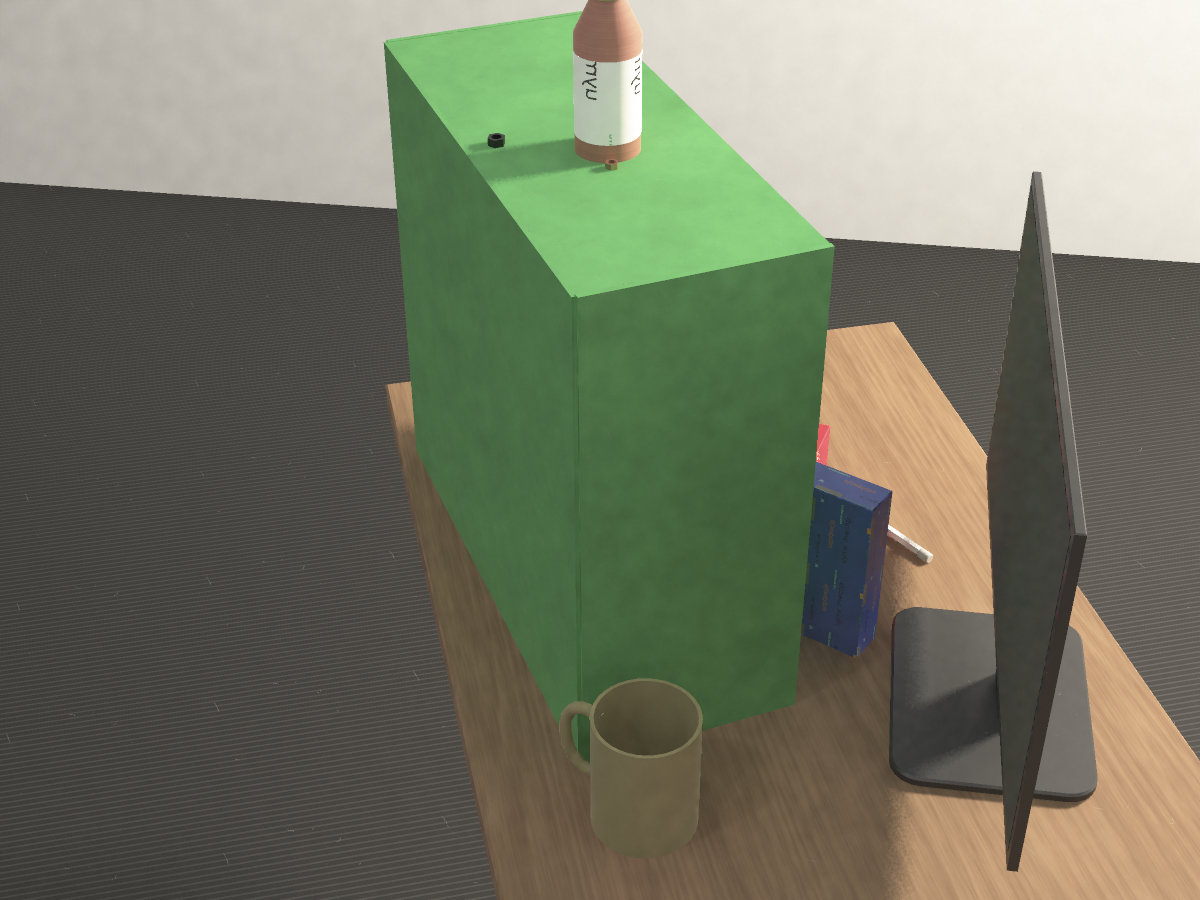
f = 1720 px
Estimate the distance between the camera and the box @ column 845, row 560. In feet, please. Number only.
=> 4.9
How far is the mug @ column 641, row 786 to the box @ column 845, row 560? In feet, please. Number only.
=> 1.0
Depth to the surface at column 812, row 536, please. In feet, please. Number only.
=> 4.9
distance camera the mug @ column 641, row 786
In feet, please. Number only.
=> 4.3
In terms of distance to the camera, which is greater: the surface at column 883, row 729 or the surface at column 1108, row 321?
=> surface at column 1108, row 321
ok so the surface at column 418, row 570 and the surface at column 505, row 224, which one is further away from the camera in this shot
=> surface at column 418, row 570
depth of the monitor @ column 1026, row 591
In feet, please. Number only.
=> 4.2
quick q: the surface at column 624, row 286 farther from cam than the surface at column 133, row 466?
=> No.
